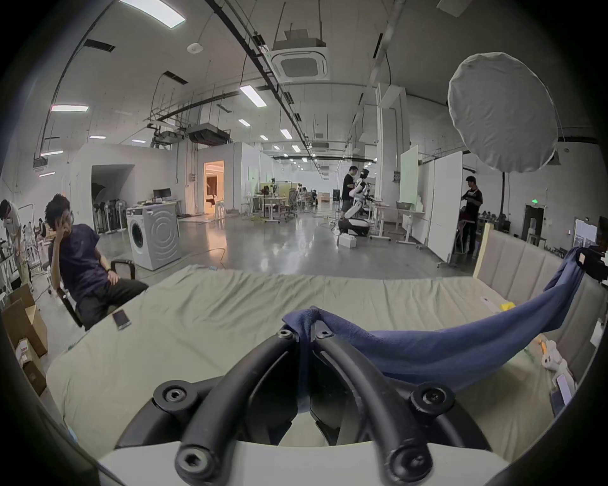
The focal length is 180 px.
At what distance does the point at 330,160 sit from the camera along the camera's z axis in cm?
683.5

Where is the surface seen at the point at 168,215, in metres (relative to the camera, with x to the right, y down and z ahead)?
(-1.833, -0.381, 1.983)

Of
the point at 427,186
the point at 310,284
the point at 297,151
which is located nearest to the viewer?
the point at 310,284

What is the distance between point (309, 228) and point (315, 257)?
1991 mm

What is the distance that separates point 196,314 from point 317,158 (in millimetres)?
7335

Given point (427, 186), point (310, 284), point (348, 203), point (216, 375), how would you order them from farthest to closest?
point (348, 203)
point (427, 186)
point (310, 284)
point (216, 375)

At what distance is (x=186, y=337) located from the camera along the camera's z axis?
18.29 inches

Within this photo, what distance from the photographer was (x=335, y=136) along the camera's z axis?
23.308ft

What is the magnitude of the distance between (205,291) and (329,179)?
22.976ft

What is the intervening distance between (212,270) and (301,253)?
77.13 inches

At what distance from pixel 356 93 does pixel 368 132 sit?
1.683 m

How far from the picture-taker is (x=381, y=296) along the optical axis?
2.556 ft

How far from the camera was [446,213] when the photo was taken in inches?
91.32

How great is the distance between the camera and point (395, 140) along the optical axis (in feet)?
15.816

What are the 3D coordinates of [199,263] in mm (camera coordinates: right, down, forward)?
(-1489, 285, 2277)

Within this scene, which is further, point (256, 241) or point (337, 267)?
point (256, 241)

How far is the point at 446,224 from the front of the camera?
2.324 metres

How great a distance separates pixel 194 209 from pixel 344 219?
6068mm

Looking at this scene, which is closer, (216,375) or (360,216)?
(216,375)

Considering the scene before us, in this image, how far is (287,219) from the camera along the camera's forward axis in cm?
575.9

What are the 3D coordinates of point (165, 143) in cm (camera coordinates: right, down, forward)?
(-559.4, -403.2, 510.1)

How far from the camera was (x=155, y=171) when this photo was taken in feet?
16.166

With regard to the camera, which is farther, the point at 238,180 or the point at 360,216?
the point at 238,180
